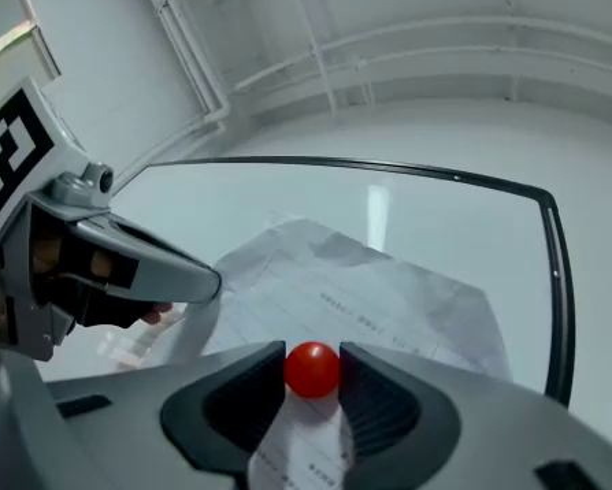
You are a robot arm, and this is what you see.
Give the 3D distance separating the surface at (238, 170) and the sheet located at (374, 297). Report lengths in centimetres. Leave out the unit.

28.3

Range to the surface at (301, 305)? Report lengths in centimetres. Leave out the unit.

13.0

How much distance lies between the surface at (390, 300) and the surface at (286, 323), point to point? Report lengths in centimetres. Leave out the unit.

6.5

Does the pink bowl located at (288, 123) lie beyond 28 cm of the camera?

Not in the image

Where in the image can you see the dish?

No dish in this image

